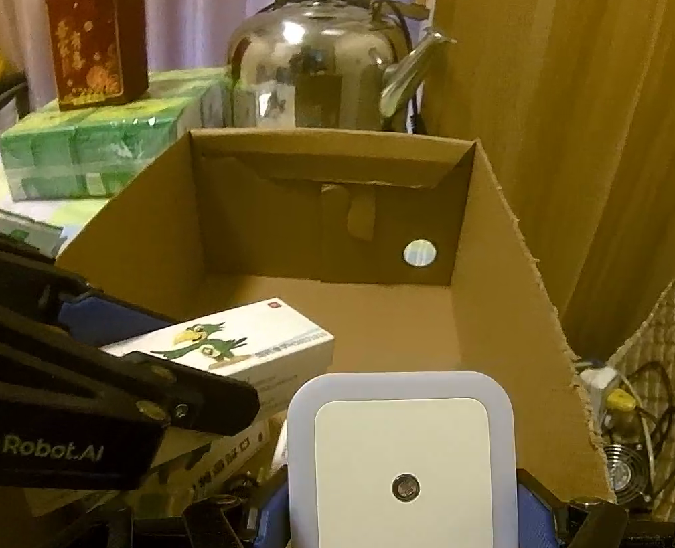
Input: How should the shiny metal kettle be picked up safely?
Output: Check whether it is hot first, then lift it by its handle and keep it level so nothing spills from the spout.
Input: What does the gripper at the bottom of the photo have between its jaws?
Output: It has a white, rounded-square device with a small dark round spot in its middle.
Input: Camera-to-point (136,212) range?
Output: 28.5 cm
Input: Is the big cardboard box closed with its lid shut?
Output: No, the cardboard box is open at the top.
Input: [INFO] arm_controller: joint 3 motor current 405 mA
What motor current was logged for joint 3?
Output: 405 mA
